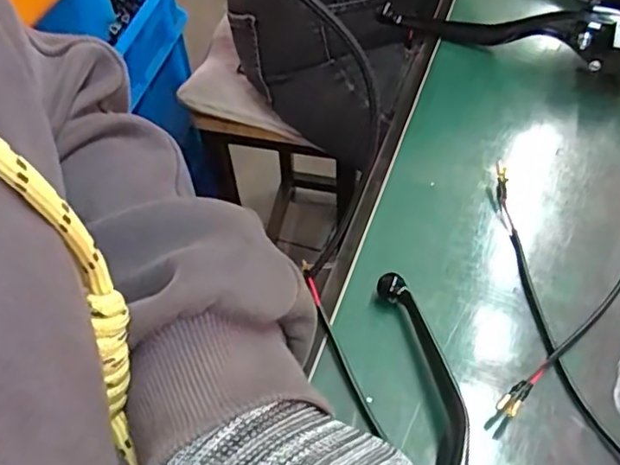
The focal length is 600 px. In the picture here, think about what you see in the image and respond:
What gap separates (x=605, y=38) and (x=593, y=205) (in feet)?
0.40

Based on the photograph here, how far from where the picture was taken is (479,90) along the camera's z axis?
0.45 meters

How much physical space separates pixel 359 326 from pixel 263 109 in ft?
1.55

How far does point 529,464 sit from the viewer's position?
276 millimetres

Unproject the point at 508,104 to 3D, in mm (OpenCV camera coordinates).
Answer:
(148, -94, 436)

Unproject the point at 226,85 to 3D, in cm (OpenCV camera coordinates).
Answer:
(-10.3, -18.5, 80.0)

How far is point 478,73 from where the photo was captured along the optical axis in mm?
460

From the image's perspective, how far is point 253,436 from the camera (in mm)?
207

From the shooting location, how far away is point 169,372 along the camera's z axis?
0.761ft

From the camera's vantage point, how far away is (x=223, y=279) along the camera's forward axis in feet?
0.77

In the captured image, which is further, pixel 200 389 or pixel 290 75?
pixel 290 75

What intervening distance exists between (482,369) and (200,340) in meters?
0.15

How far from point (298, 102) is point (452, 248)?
0.40 meters

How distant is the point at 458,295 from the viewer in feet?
1.09

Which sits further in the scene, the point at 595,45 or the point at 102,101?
the point at 595,45

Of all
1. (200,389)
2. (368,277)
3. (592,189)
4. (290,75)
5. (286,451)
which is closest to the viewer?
(286,451)

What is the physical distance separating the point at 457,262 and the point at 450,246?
1.2 centimetres

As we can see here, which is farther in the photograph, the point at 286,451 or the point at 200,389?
the point at 200,389

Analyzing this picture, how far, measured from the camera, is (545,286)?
0.34 m

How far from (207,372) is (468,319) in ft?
0.51

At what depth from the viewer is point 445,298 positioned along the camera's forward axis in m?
0.33

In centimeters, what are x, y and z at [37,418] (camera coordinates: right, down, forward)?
(-6.7, 4.7, 15.5)

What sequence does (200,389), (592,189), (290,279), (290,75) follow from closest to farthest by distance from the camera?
(200,389) → (290,279) → (592,189) → (290,75)
